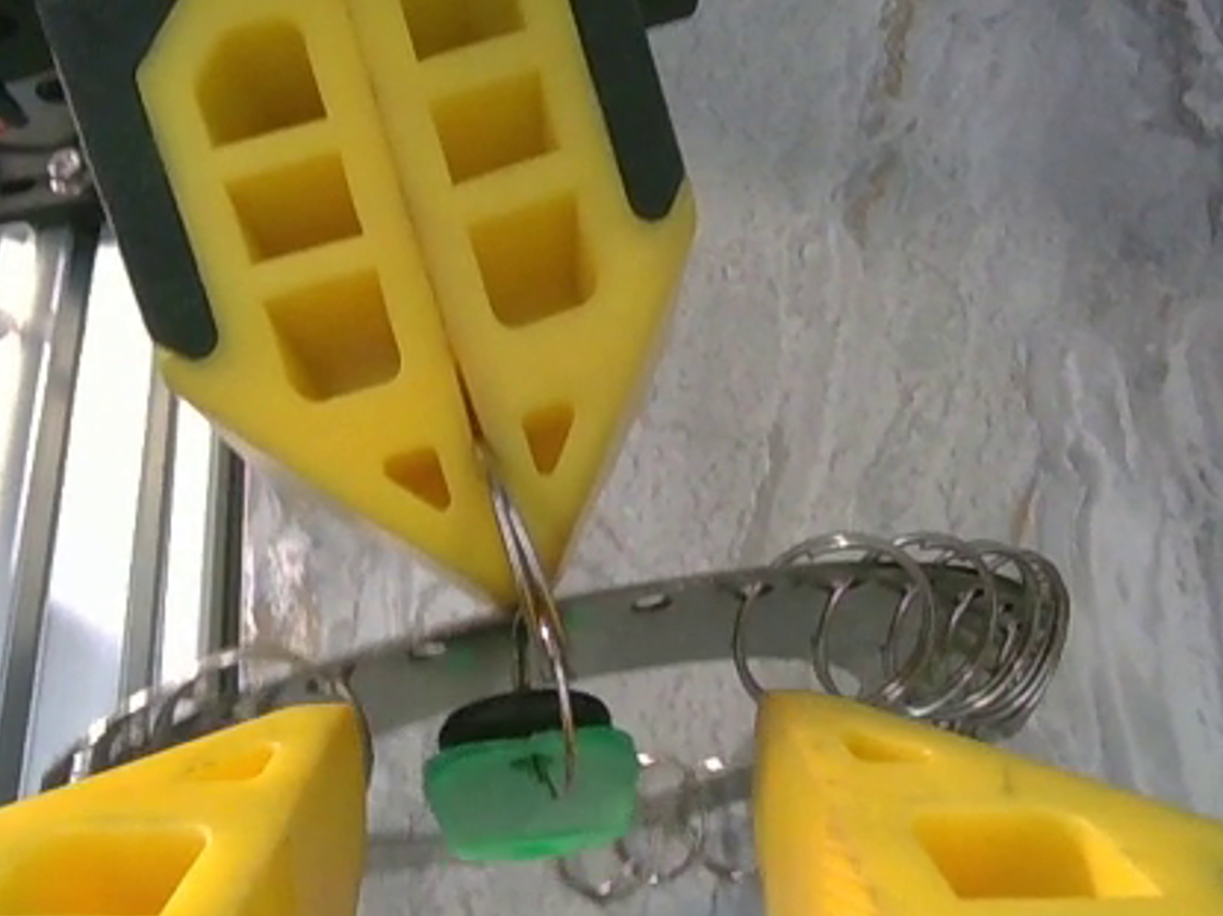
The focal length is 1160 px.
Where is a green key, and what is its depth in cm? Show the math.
Pixel: (505, 802)
Endpoints: (425, 782), (636, 768)
Span in pixels = sqrt((636 - 425)**2 + (782 - 768)**2) = 211 px
Real span ~ 1.9 cm
Depth = focal length * real span / span in pixels = 1160 * 1.9 / 211 = 10.4 cm
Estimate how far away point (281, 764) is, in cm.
7.9
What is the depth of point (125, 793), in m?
0.07
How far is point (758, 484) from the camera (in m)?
0.27
